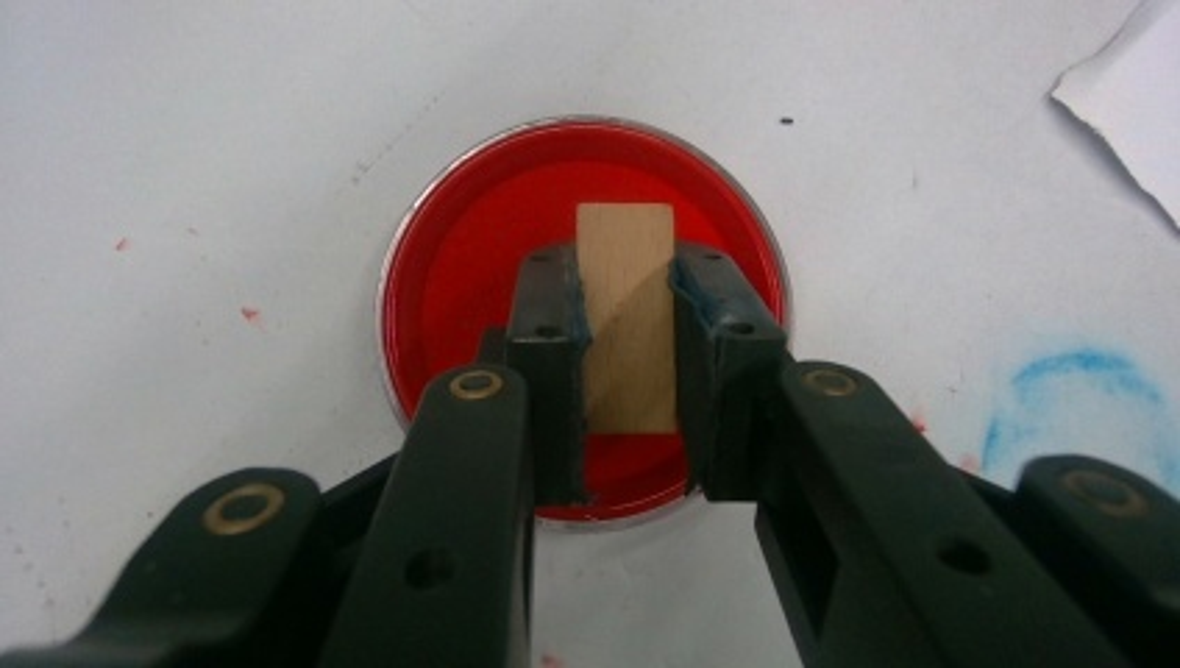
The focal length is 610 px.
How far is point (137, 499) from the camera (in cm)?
12.6
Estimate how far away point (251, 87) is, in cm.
13.4
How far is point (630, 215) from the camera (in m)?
0.093
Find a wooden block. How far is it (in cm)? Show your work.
Pixel: (624, 229)
Endpoints: (624, 203), (628, 432)
Apparent size = √((628 - 624)² + (432 - 203)²) = 229 px
Real size ≈ 3.6 cm
Depth = focal length × real size / apparent size = 610 × 3.6 / 229 = 9.6 cm
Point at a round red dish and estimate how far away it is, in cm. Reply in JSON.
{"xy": [493, 212], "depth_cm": 11.9}
